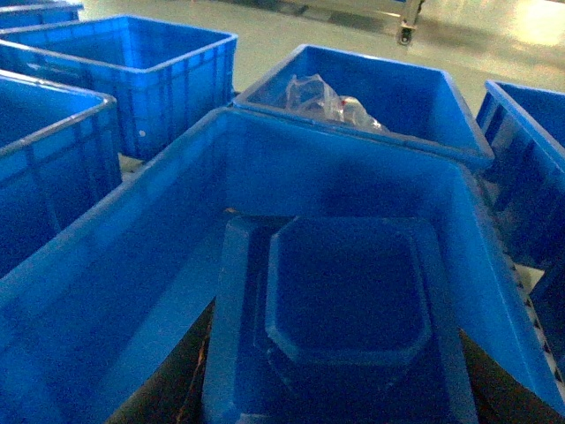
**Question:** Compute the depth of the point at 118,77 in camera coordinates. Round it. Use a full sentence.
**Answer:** The depth of the point at 118,77 is 0.55 metres.

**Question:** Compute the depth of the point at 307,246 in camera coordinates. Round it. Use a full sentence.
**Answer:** The depth of the point at 307,246 is 0.07 metres.

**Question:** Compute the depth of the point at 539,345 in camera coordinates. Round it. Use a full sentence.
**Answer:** The depth of the point at 539,345 is 0.22 metres.

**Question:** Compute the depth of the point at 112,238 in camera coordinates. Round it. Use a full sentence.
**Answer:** The depth of the point at 112,238 is 0.28 metres.

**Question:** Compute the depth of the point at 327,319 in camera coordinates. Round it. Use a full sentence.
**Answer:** The depth of the point at 327,319 is 0.06 metres.

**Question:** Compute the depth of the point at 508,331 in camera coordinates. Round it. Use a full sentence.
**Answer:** The depth of the point at 508,331 is 0.24 metres.

